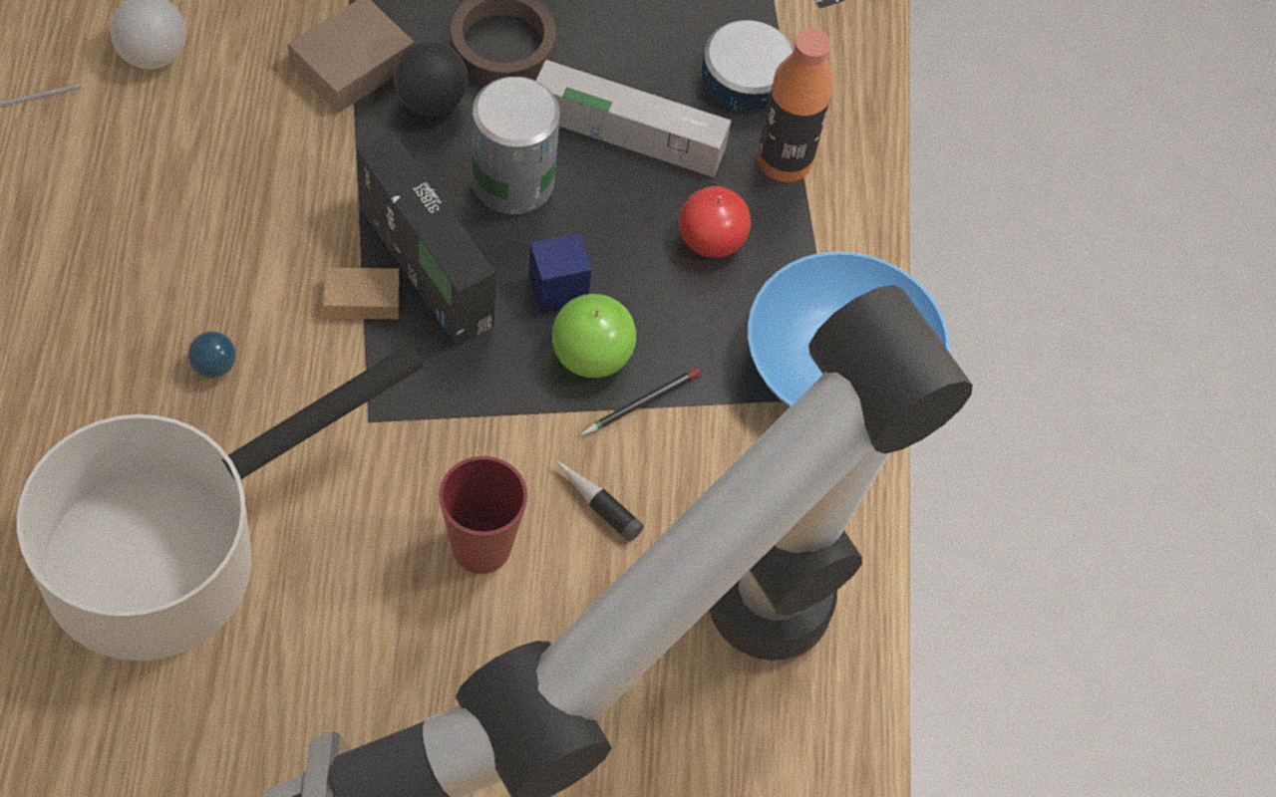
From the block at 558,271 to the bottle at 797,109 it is 0.25 m.
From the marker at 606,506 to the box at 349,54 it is 0.50 m.
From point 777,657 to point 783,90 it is 0.49 m.
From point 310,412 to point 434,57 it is 0.40 m.
